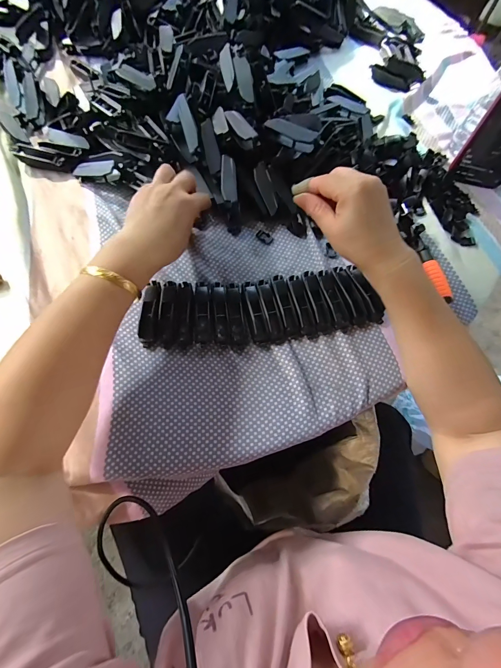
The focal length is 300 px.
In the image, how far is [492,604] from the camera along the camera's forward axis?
0.644ft

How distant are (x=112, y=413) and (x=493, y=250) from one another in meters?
0.502

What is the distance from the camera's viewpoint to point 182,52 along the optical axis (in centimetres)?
40.2

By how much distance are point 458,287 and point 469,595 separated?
30.4 cm

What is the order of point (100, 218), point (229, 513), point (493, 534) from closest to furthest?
point (493, 534) < point (100, 218) < point (229, 513)

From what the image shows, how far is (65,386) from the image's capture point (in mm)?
224

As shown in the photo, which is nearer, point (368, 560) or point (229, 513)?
point (368, 560)

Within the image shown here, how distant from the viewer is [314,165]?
0.371 m

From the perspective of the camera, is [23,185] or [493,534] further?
[23,185]

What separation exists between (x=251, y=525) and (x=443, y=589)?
30.7 cm

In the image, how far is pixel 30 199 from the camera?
393mm

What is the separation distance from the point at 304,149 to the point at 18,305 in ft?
1.243

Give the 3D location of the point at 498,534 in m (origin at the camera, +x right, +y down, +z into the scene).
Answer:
(0.185, 0.150, 0.224)

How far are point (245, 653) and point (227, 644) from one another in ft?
0.044

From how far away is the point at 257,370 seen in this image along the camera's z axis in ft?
1.056

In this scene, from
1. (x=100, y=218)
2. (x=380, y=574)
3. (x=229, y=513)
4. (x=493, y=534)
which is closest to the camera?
(x=493, y=534)

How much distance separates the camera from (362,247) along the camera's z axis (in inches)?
10.81

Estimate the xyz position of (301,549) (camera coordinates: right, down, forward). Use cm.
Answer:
(5.3, 22.4, 31.1)

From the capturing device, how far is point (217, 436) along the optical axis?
0.297m

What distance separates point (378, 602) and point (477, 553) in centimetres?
8.5

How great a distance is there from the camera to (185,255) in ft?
1.198

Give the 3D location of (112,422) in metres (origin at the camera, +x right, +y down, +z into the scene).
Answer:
(-0.136, 0.087, 0.296)

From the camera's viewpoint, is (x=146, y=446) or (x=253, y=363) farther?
(x=253, y=363)
